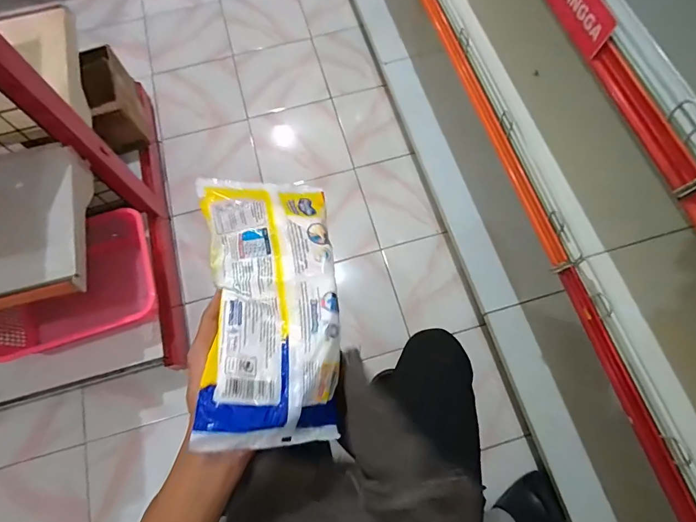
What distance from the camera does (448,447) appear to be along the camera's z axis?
734 mm

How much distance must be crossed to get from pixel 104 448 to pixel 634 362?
46.74 inches

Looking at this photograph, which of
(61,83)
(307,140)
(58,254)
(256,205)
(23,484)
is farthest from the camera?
(307,140)

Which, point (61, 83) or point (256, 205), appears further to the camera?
point (61, 83)

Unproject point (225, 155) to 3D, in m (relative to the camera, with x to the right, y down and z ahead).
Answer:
(-0.399, -0.342, 1.308)

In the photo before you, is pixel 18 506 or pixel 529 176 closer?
pixel 529 176

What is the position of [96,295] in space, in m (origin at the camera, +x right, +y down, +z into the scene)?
(-0.670, 0.092, 1.066)

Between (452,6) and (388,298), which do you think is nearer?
(452,6)

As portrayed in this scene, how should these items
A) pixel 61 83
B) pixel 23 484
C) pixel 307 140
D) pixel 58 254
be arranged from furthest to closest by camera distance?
1. pixel 307 140
2. pixel 23 484
3. pixel 61 83
4. pixel 58 254

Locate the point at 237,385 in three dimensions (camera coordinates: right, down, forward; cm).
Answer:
(-9.6, 10.9, 34.4)

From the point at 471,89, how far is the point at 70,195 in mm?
852

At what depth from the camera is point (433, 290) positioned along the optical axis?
3.590ft

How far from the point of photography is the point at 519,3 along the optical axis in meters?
0.974

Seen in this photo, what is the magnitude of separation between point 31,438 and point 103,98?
906 mm

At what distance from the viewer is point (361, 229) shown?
3.956ft

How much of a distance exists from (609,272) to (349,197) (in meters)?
0.740

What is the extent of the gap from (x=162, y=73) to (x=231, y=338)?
4.632 feet

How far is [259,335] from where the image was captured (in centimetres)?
38.3

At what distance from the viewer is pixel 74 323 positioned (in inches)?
40.88

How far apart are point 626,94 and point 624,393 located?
1.520 ft

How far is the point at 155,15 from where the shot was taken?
1520 millimetres

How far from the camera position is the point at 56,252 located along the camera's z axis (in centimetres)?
74.3

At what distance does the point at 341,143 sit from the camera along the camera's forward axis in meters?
1.317
